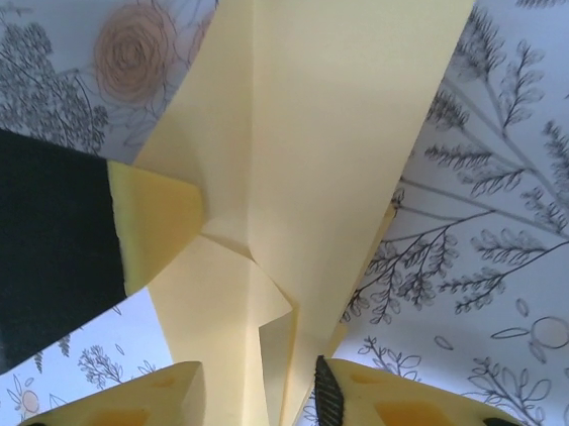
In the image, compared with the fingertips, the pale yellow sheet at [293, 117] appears higher.
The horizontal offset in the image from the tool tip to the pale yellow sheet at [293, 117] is 11 mm to the right.
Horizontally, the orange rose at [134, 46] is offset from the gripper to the left.
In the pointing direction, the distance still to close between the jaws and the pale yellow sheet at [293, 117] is 64 mm.
